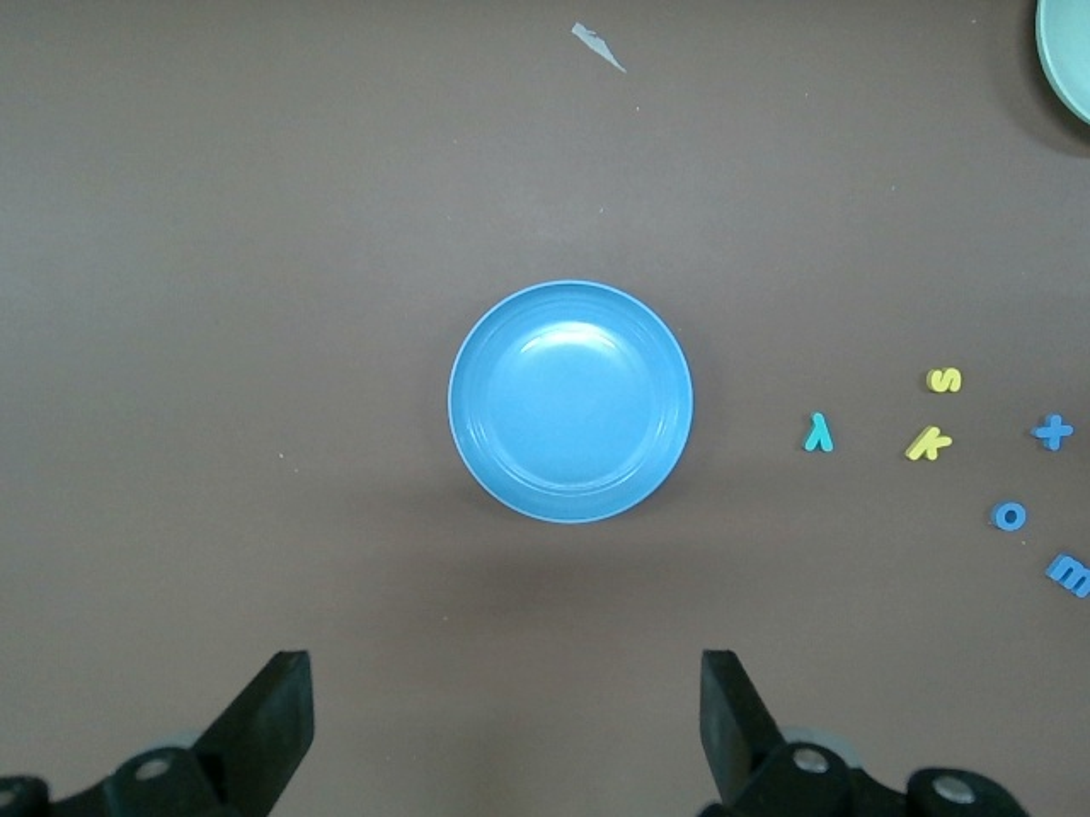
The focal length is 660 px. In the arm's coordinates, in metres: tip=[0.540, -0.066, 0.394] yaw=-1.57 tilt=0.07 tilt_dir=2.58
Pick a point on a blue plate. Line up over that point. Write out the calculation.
Blue plate: at (571, 404)
Spot straight below the gripper: (556, 419)
Gap right in the picture ≈ 0.012 m
Gap up in the picture ≈ 0.012 m
Picture right, in the arm's axes = (cos(yaw), sin(yaw)) = (cos(-1.57), sin(-1.57)) = (0.001, -1.000)
Picture up, in the arm's axes = (-sin(yaw), cos(yaw)) = (1.000, 0.001)
Move = gap right × picture right + gap up × picture up = 0.012 × (0.001, -1.000) + 0.012 × (1.000, 0.001) = (0.012, -0.012) m
Target = tip + move = (0.540, -0.066) + (0.012, -0.012) = (0.552, -0.078) m
Distance to move = √(0.012² + (-0.012)²) = 0.017 m
Already lined up (within 0.02 m)? 0.017 < 0.02, so yes
